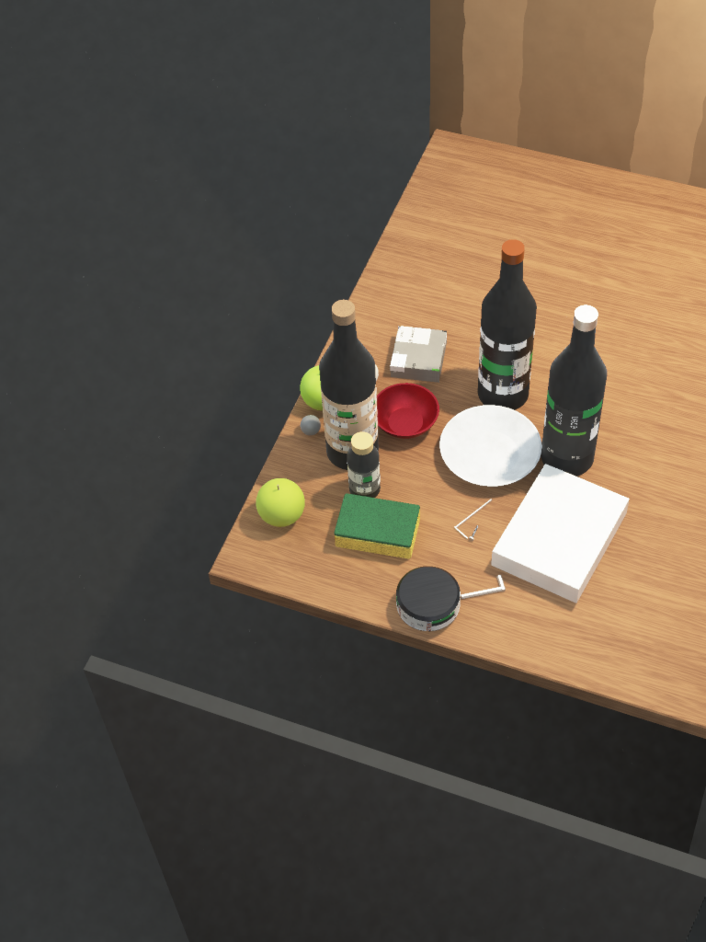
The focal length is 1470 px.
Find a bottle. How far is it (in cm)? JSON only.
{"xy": [363, 466], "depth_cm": 201.0}
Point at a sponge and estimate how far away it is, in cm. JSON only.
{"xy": [377, 525], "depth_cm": 200.7}
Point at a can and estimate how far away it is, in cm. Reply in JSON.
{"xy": [427, 598], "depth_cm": 193.5}
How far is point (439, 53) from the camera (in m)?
2.400
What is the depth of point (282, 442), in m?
2.141
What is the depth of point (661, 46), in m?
2.235
